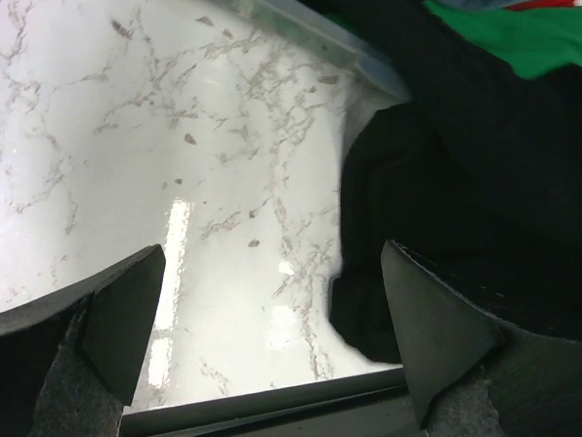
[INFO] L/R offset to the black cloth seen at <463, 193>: Right 15.7 centimeters.
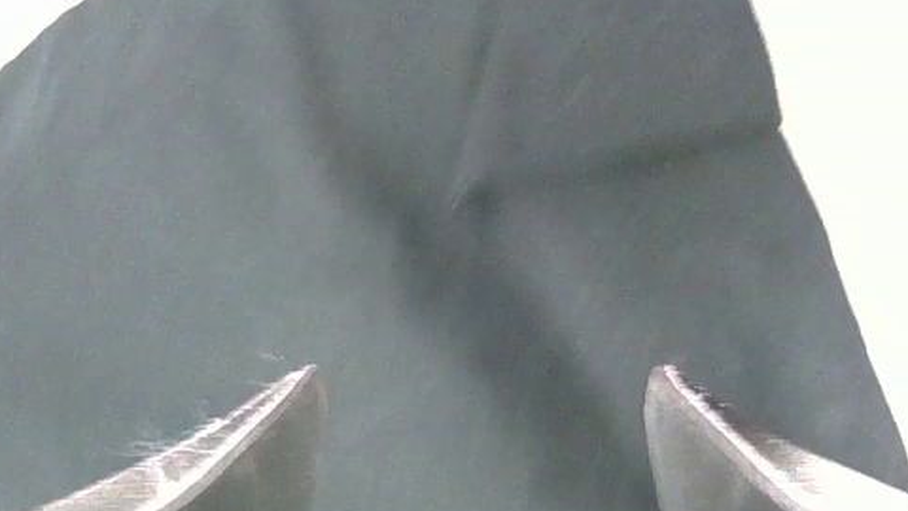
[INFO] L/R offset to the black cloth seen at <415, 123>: Left 2.2 centimeters.
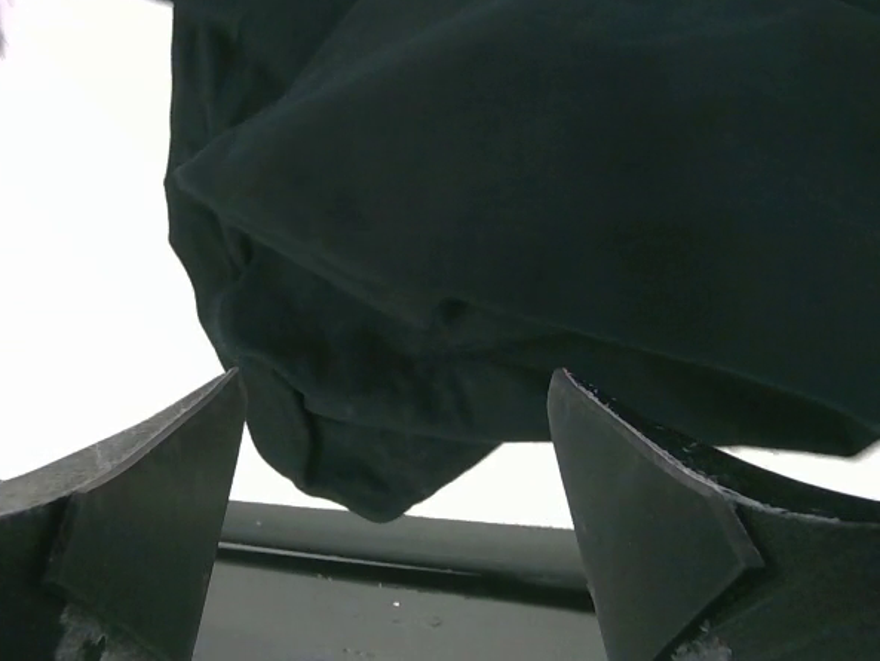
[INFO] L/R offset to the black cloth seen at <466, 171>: Right 2.5 centimeters.
